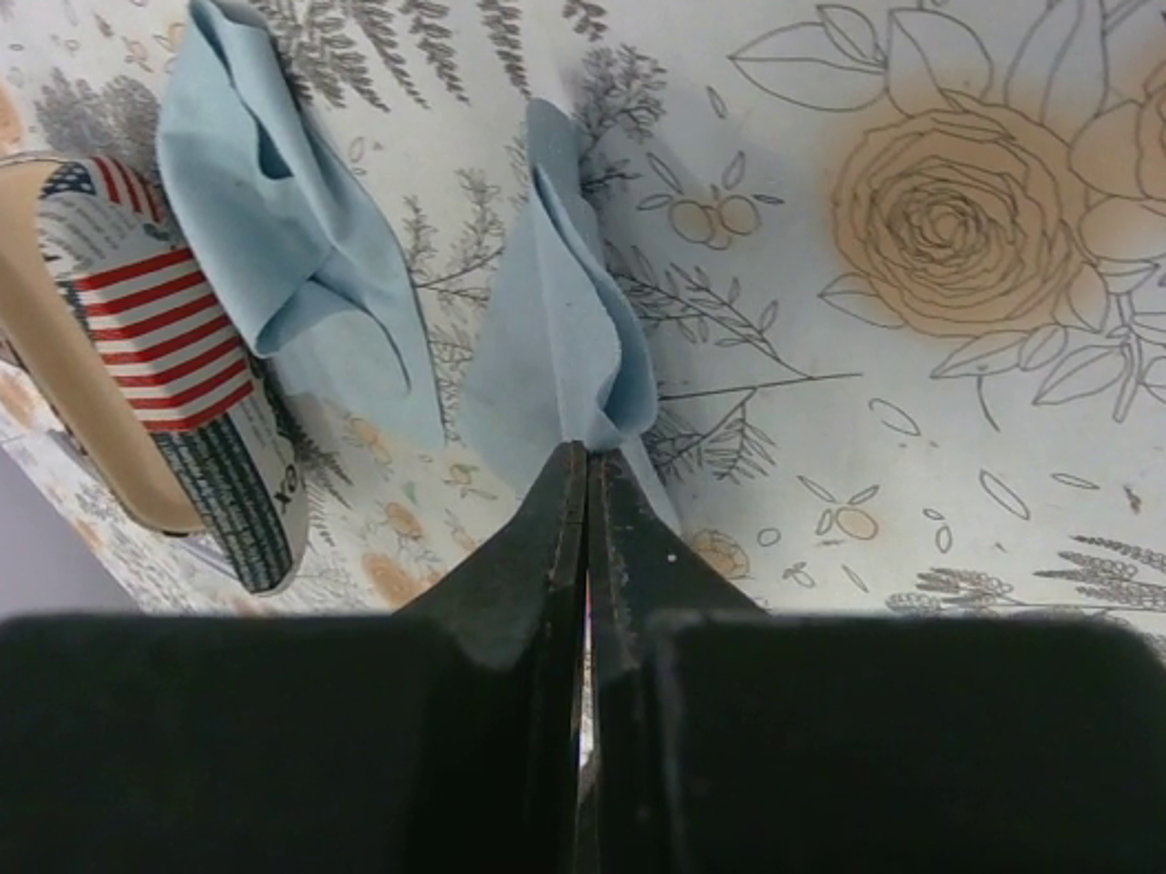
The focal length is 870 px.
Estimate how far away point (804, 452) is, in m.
0.187
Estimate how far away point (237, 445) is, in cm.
27.7
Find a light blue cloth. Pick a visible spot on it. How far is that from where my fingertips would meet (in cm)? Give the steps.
Where the fingertips would meet: at (584, 465), depth ≈ 14.9 cm
Light blue cloth: at (293, 244), depth ≈ 24.2 cm
Ahead = object depth - fingertip depth = 24.2 - 14.9 = 9.3 cm
Right of the fingertips ≈ -8.3 cm
Down from the fingertips ≈ -4.9 cm
Distance = sqrt(ahead^2 + right^2 + down^2) = sqrt(9.3^2 + (-8.3)^2 + (-4.9)^2) = 13.4 cm
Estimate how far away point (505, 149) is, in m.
0.184
